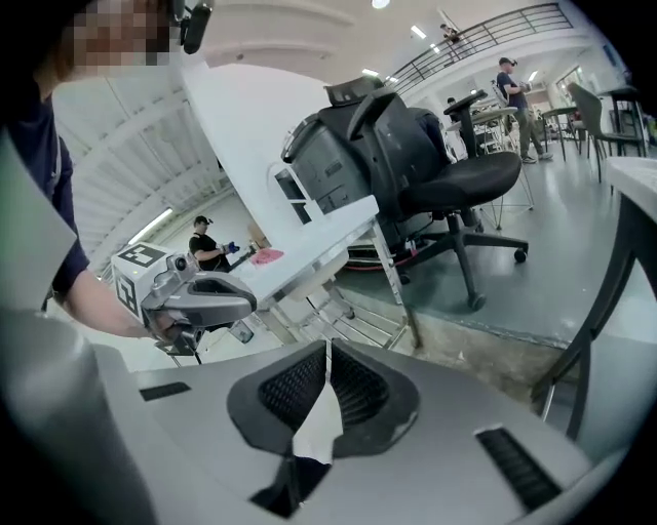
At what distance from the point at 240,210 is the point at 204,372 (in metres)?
4.436

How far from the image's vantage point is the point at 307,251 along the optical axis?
362 millimetres

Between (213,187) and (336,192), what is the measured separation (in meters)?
3.609

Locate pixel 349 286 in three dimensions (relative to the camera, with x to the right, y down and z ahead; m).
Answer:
(0.136, 0.156, 1.060)

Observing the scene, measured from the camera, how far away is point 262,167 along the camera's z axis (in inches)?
35.50

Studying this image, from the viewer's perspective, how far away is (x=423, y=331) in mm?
644

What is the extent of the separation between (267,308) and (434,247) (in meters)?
0.755

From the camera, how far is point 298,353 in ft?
0.279

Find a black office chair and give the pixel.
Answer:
(452, 174)

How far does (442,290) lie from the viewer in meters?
0.599

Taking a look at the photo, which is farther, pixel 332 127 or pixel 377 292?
pixel 377 292

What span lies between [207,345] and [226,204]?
3.277 metres

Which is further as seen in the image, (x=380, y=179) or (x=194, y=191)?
(x=194, y=191)

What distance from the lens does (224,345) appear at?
1937mm

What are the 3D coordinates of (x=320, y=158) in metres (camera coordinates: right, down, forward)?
(-0.052, -0.614, 0.799)

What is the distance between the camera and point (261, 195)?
36.30 inches

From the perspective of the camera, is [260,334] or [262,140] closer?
[262,140]

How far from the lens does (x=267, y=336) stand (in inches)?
65.06
